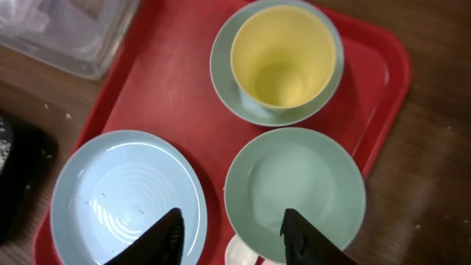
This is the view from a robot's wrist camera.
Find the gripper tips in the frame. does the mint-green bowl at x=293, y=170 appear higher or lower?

higher

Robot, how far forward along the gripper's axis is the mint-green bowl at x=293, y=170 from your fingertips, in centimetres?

about 14 cm

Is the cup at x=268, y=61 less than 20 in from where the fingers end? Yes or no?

yes

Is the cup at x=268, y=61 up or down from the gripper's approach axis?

up

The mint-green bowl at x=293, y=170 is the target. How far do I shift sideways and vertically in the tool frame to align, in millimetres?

62 mm to the right, 70 mm down

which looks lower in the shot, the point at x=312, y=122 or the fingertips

the fingertips

